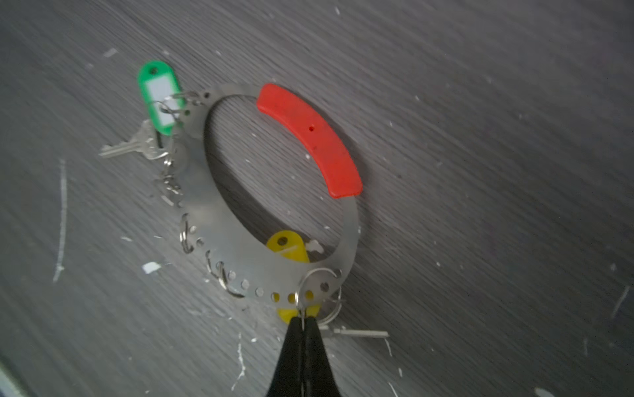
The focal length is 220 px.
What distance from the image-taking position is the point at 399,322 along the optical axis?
123mm

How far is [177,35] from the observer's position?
146 millimetres

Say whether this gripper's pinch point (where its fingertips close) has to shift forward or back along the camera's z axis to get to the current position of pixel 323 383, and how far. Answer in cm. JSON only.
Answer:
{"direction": "back", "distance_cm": 3.3}

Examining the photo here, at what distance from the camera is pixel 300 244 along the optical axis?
0.412 ft

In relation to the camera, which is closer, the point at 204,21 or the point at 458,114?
the point at 458,114

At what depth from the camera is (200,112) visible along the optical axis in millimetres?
140

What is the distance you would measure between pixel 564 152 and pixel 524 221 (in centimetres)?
3.9

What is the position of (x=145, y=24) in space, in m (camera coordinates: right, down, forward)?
(-0.105, -0.111, 0.150)

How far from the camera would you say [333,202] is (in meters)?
0.13

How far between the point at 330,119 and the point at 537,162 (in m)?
0.11

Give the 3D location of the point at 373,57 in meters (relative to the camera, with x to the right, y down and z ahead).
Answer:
(0.042, -0.078, 0.130)

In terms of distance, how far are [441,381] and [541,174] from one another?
116mm

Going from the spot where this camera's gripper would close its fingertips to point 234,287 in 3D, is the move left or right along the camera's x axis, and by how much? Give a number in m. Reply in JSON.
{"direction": "left", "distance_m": 0.035}

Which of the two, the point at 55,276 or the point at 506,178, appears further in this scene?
the point at 55,276

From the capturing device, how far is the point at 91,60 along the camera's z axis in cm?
15.4

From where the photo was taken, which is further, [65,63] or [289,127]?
[65,63]

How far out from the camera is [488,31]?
123 millimetres

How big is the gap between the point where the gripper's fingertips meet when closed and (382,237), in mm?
64

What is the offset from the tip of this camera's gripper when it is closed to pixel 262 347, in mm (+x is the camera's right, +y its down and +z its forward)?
(-23, 31, 38)

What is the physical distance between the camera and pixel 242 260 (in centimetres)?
12.3

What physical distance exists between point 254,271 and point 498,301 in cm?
13.1

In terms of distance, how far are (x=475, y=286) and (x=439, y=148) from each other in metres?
0.07

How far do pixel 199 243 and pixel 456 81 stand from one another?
0.558 ft

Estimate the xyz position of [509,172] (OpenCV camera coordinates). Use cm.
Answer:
(11.1, -1.4, 11.9)

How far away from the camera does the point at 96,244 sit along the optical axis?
0.487ft
